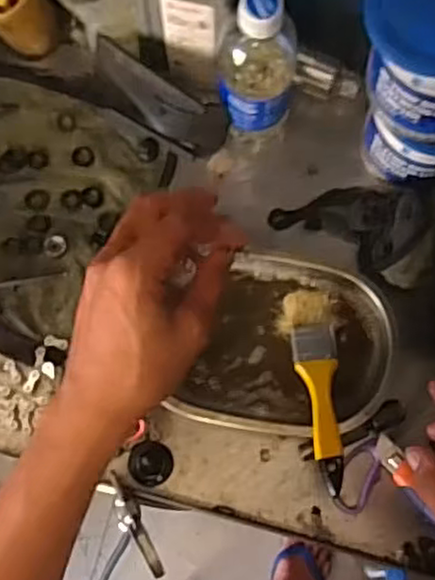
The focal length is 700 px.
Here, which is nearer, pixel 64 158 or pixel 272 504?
pixel 272 504

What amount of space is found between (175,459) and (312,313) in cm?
17.3

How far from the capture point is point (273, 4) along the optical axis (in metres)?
0.522

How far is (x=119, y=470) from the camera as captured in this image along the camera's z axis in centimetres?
58.4

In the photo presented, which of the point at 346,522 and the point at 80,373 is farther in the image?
the point at 346,522

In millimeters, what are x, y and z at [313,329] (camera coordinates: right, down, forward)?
(83, 35, 600)

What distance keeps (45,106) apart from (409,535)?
50.2 centimetres

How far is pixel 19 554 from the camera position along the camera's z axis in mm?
369

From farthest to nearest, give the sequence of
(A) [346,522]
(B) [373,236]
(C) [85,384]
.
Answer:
(B) [373,236], (A) [346,522], (C) [85,384]

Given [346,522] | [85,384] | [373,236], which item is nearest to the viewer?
[85,384]

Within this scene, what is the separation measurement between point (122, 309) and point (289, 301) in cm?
25.2

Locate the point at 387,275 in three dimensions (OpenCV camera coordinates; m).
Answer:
(0.146, -0.010, 0.606)

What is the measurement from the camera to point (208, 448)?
59.6 centimetres

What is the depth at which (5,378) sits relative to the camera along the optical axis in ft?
1.990

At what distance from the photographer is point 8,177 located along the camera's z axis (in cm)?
66.1

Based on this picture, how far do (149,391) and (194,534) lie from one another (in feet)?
3.736

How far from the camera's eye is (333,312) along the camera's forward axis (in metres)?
0.615

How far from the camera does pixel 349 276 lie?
614mm

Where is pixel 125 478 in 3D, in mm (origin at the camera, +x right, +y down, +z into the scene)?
(-79, 161, 583)

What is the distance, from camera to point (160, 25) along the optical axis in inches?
23.69

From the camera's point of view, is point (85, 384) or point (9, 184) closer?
point (85, 384)

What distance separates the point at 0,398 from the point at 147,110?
283 millimetres

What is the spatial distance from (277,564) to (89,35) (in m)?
1.003
